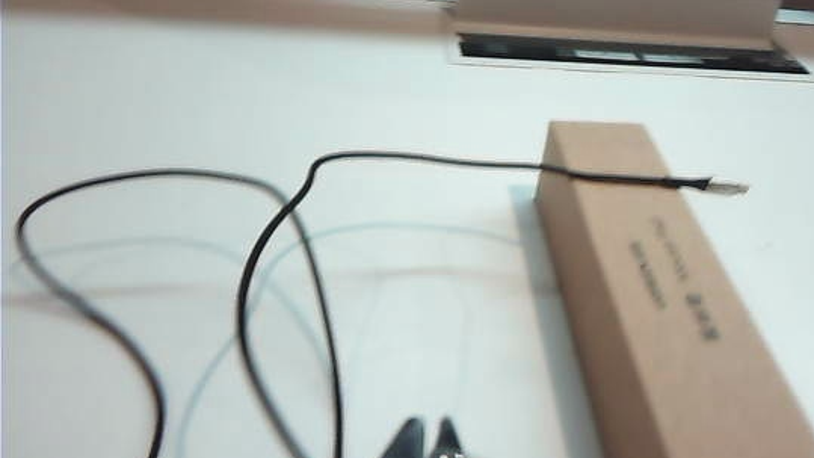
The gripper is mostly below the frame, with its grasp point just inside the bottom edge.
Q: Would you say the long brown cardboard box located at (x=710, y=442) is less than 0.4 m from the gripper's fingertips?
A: yep
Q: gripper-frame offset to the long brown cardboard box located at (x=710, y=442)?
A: 0.091 m right / 0.141 m down / 0.117 m forward
